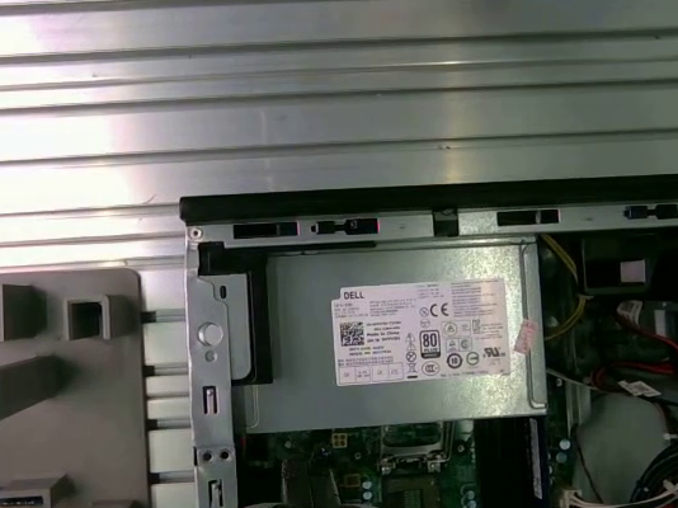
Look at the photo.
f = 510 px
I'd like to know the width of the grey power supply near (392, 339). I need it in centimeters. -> 7.6 centimeters.
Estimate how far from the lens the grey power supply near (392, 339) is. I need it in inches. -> 8.7 inches.
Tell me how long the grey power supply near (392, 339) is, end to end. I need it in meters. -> 0.109 meters.
